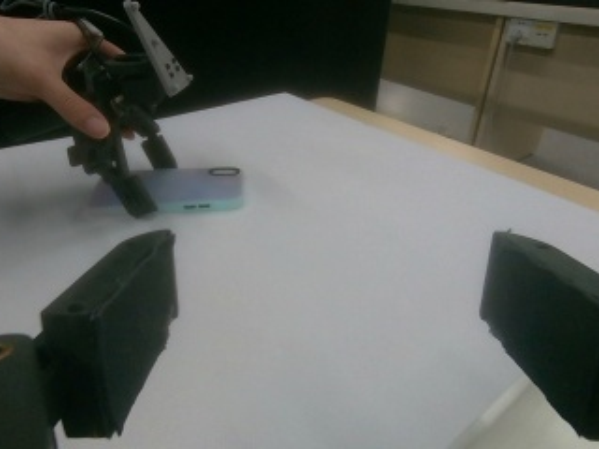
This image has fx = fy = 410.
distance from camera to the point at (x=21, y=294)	28.0 centimetres
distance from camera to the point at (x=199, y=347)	24.4 centimetres
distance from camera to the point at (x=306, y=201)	39.6 centimetres
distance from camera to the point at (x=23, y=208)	37.7 centimetres
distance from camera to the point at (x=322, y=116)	59.9 centimetres
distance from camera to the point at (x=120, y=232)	34.6 centimetres
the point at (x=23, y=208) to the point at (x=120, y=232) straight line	11.3 centimetres
